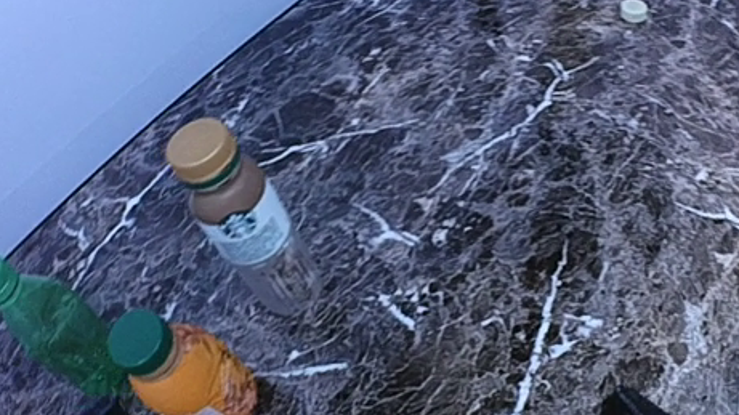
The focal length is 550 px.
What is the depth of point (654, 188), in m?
0.397
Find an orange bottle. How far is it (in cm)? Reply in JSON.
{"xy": [185, 375], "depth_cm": 29.3}
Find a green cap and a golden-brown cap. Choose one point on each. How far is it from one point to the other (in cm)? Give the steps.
Green cap: pixel (138, 337), depth: about 28.4 cm
Golden-brown cap: pixel (202, 148), depth: about 29.8 cm
Gap across the image: about 11.5 cm
Depth gap = 29.8 - 28.4 = 1.4 cm
Total distance = sqrt(gap across the image^2 + depth gap^2) = sqrt(11.5^2 + 1.4^2) = 11.6 cm
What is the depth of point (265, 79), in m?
0.624
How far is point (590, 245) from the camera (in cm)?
38.0
